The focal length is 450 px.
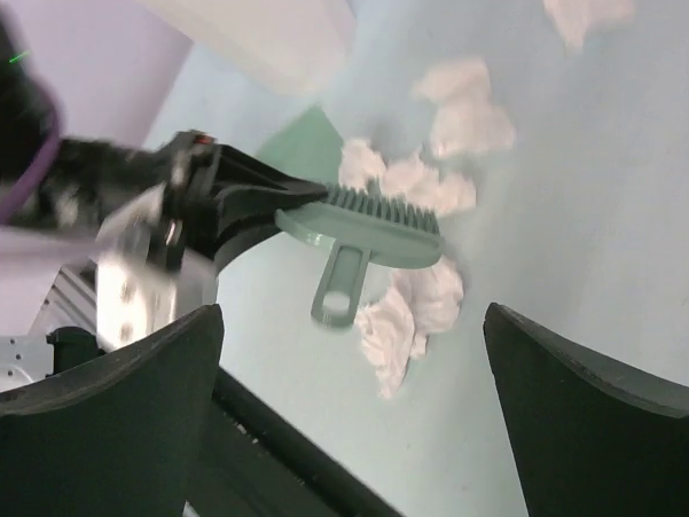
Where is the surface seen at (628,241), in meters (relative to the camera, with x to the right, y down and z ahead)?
(0.248, -0.015, 0.380)

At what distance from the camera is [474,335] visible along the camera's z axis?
1.403ft

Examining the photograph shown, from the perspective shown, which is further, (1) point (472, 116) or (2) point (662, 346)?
(1) point (472, 116)

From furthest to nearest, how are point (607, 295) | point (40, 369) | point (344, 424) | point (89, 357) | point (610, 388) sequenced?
point (89, 357) > point (40, 369) > point (344, 424) > point (607, 295) > point (610, 388)

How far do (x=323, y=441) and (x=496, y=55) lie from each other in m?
0.464

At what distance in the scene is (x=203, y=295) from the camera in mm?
191

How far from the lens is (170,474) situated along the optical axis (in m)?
0.108

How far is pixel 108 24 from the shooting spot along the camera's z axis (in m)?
0.738

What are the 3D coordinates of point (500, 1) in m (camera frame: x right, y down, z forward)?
(0.178, -0.294, 0.505)

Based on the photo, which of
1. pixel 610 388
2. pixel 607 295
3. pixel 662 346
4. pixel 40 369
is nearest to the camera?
pixel 610 388

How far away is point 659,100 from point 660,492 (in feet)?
1.464

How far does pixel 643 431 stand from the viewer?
0.213ft

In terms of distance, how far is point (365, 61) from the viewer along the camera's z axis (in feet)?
1.922

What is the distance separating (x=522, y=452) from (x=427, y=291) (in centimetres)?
33.8

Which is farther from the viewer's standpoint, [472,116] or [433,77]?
[433,77]

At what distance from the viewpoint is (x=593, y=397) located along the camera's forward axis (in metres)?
0.079

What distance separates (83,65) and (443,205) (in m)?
0.643

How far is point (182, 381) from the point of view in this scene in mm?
116

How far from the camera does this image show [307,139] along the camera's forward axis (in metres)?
0.601

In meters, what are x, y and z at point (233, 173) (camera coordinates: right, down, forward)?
(-0.064, -0.049, 0.262)

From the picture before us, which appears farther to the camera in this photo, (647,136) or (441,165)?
(441,165)

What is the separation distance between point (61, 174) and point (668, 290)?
0.432 meters

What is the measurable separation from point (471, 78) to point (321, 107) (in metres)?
0.205
